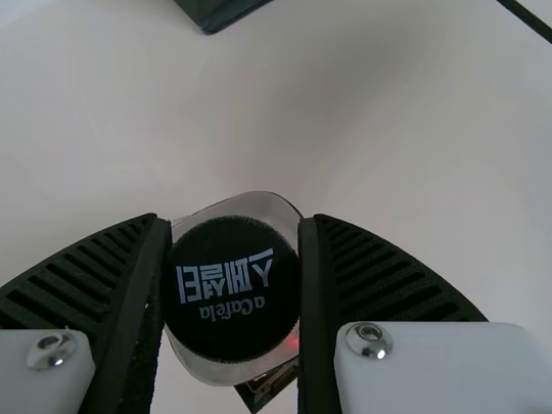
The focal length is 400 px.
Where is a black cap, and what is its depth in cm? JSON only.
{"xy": [229, 286], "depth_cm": 10.7}
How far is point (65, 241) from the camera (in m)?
0.330
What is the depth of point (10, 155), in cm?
35.4
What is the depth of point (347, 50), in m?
0.401
